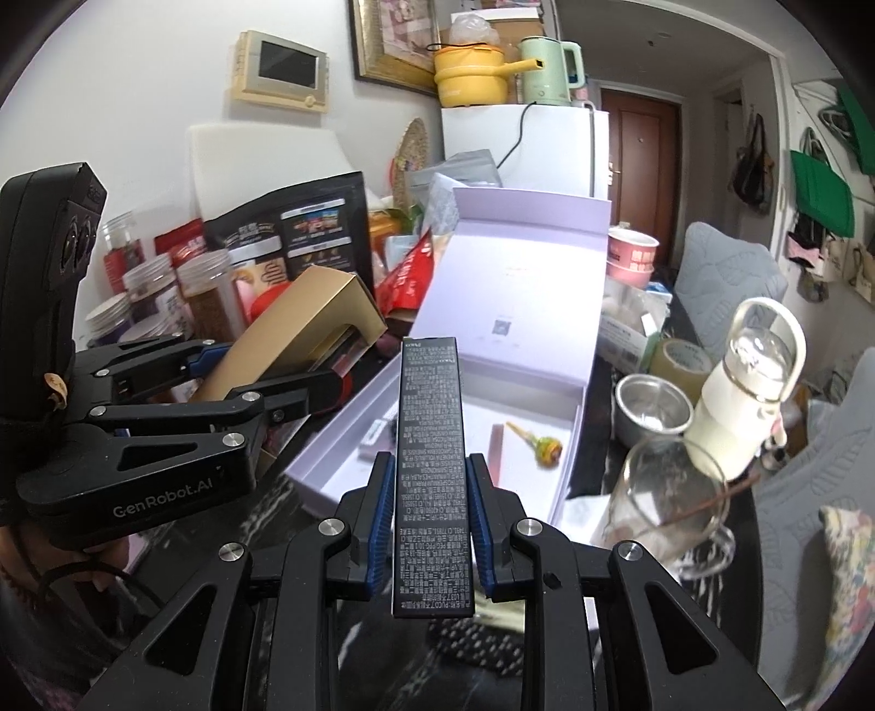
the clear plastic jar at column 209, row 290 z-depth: 26 centimeters
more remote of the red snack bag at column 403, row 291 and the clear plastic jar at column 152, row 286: the red snack bag
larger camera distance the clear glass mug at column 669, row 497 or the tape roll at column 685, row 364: the tape roll
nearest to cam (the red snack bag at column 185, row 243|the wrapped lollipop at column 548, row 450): the wrapped lollipop
